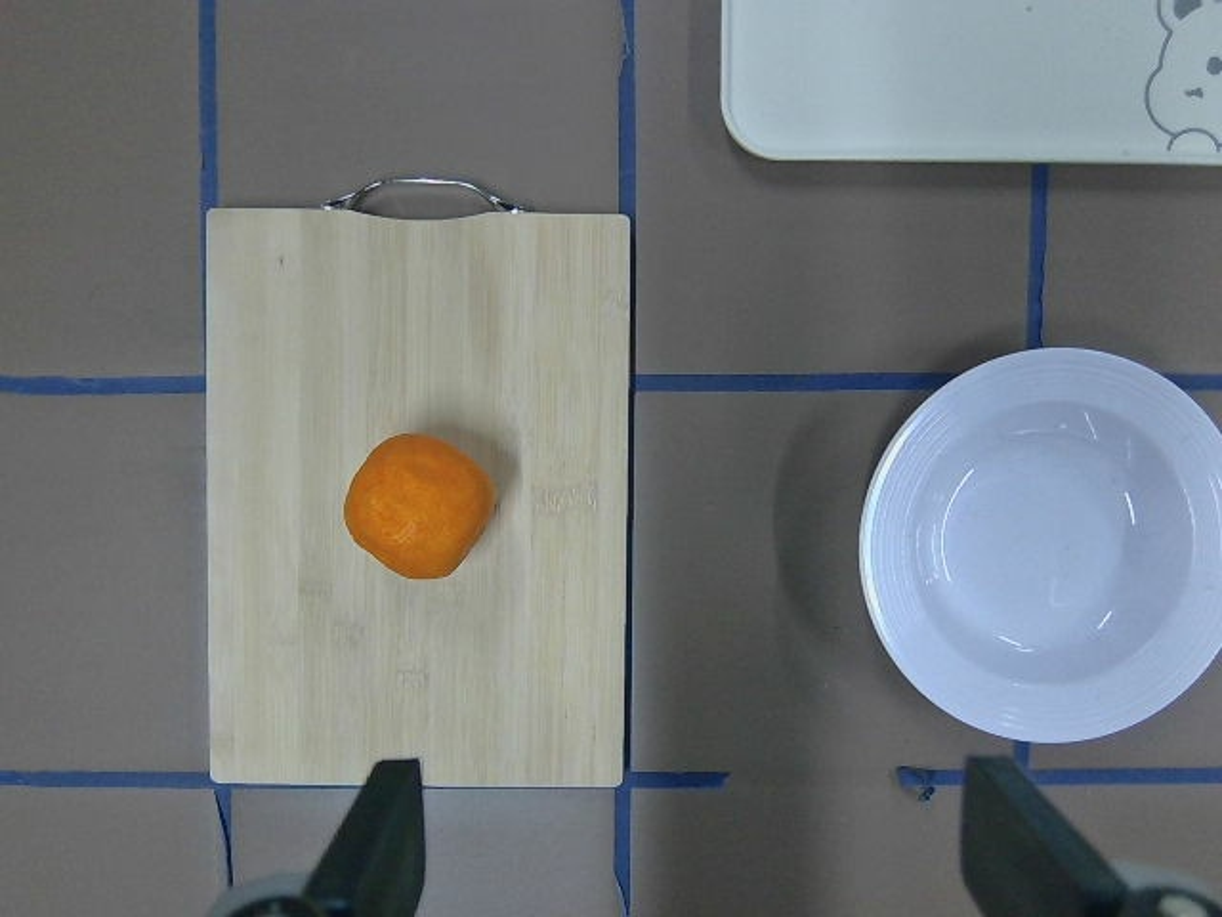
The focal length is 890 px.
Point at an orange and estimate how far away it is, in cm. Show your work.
Position in the image: (422, 501)
Endpoints: (378, 560), (457, 450)
Size in the image = √((457 - 378)² + (560 - 450)²) = 135 px
Actual size ≈ 6.9 cm
Distance = focal length · actual size / size in the image = 890 · 6.9 / 135 = 45.5 cm
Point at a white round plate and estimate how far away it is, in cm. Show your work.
Position in the image: (1041, 520)
Endpoints: (1040, 350), (1040, 740)
Size in the image = 740 - 350 = 390 px
Actual size ≈ 22.2 cm
Distance = focal length · actual size / size in the image = 890 · 22.2 / 390 = 50.7 cm
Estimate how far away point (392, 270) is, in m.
0.502
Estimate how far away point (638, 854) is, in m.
0.534
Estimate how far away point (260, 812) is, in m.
0.528
